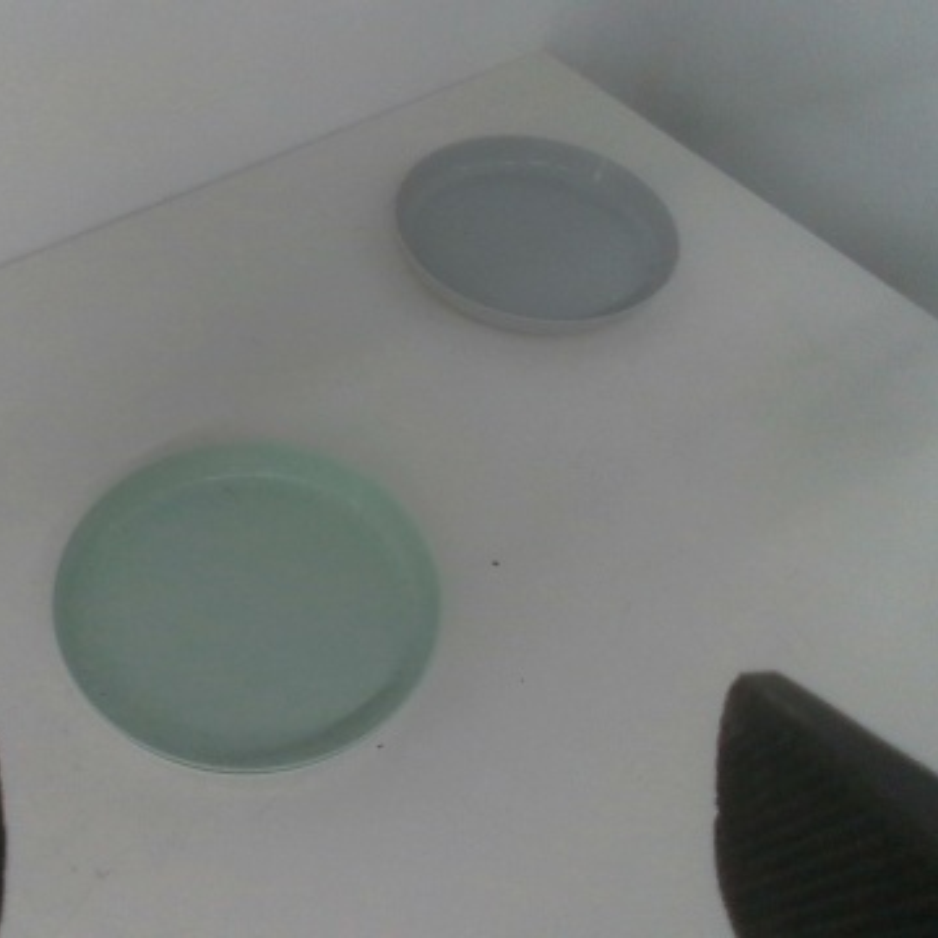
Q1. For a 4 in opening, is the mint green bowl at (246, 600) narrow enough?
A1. no

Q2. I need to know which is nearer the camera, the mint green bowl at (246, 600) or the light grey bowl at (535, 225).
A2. the mint green bowl

